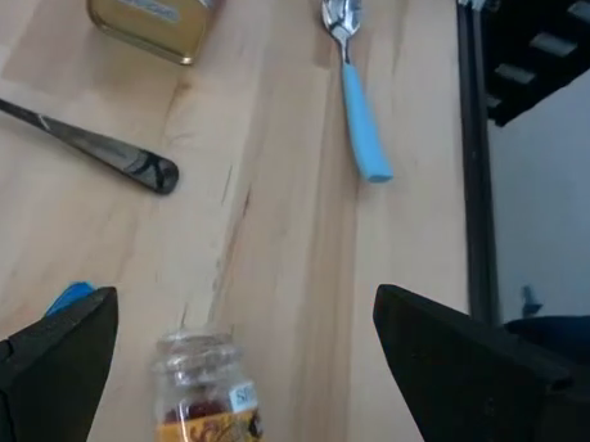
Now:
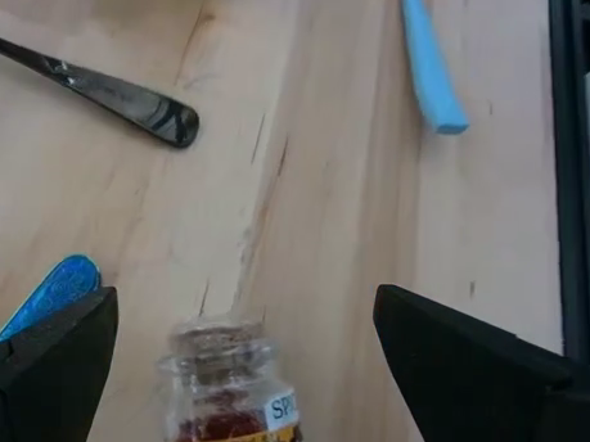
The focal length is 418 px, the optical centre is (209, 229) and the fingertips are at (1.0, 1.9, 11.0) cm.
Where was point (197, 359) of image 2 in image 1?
[179, 360]
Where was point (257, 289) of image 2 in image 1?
[226, 311]
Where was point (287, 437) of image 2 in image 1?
[247, 417]
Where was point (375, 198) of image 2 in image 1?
[322, 234]
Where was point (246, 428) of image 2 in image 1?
[216, 410]
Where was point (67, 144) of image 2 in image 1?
[70, 192]
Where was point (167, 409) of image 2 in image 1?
[156, 399]
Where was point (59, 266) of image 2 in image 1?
[66, 292]
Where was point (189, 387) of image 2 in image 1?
[173, 381]
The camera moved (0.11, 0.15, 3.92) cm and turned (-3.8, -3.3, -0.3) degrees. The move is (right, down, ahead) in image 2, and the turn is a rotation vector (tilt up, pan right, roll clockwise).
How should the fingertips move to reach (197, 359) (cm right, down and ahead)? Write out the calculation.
Match in image 1: (179, 360)
Lens distortion: small
Without the rotation = (179, 360) rotated by (3.8, 3.3, 0.3) degrees = (203, 330)
Parallax in y = 330 - 359 = -29 px
Pixels from centre = 330 - 229 = 101 px
Depth = (focal length * move down - pixels from centre * move ahead) / parallax = (418 * 0.15 - 101 * 3.92) / (-29) = (62.7 - 395.92) / (-29) = -333.22 / (-29) = 11.5 cm
Right of the camera = (x - centre x) * depth / focal length = (197 - 209) * 11.5 / 418 = -0.3 cm
Down from the camera = (y - centre y) * depth / focal length = (359 - 229) * 11.5 / 418 = 3.6 cm
From the fingertips = (right, down, depth) - fingertips = (-0.3, 3.6, 11.5) - (1.0, 1.9, 11.0) = (-1.3, 1.7, 0.5) cm
If I closed now, would that point be between the fingertips? maybe
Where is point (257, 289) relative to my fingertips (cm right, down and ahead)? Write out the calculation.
Match in image 1: (226, 311)
Lens distortion: small
Without the rotation = (226, 311) rotated by (3.8, 3.3, 0.3) degrees = (250, 283)
Parallax in x = 250 - 257 = -7 px, too small to triangulate
Depth by eye ≈ 15.8 cm
Right of the camera = (x - centre x) * depth / focal length = (257 - 209) * 15.8 / 418 = 1.8 cm
Down from the camera = (y - centre y) * depth / focal length = (289 - 229) * 15.8 / 418 = 2.3 cm
From the fingertips = (right, down, depth) - fingertips = (1.8, 2.3, 15.8) - (1.0, 1.9, 11.0) = (0.8, 0.4, 4.8) cm
If I closed now, would that point be between the fingertips? no
